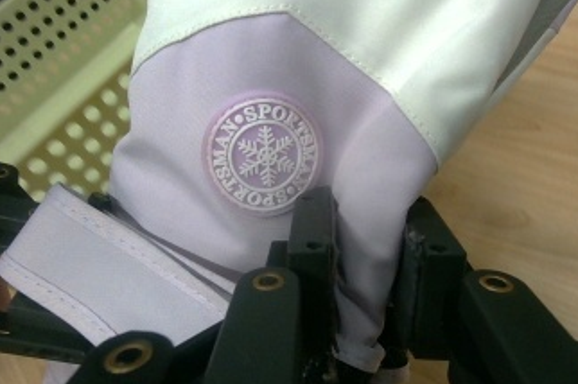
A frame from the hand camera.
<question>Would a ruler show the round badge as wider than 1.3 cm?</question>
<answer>yes</answer>
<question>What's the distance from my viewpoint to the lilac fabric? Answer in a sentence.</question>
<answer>The camera is separated from the lilac fabric by 8.9 cm.</answer>
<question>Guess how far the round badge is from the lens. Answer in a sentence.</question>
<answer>Relative to the camera, the round badge sits at a depth of 9.1 cm.</answer>
